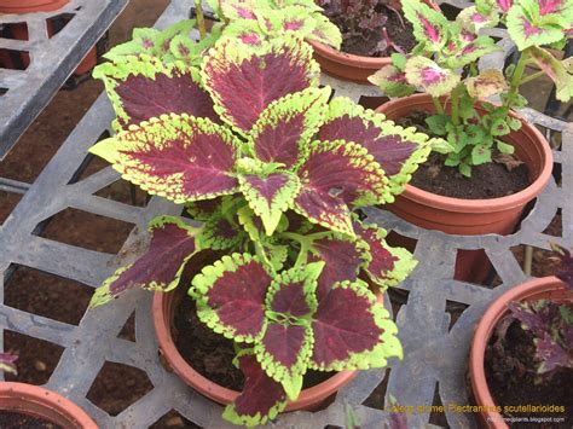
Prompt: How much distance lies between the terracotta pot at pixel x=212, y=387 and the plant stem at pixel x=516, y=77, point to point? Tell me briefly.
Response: Somewhere around 33.9 centimeters.

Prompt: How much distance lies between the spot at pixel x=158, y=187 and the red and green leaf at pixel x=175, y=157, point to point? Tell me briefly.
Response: Somewhere around 2.5 centimeters.

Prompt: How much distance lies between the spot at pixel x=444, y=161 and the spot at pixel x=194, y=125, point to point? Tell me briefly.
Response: Somewhere around 29.5 centimeters.

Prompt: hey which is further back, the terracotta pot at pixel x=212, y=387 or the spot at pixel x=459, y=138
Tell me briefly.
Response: The spot at pixel x=459, y=138 is the more distant one.

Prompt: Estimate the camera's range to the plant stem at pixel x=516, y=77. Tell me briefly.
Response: It's about 79.2 centimeters away.

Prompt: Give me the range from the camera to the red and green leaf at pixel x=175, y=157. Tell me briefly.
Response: That's 61.6 centimeters.

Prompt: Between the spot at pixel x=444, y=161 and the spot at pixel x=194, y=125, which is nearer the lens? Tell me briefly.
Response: Closer: the spot at pixel x=194, y=125

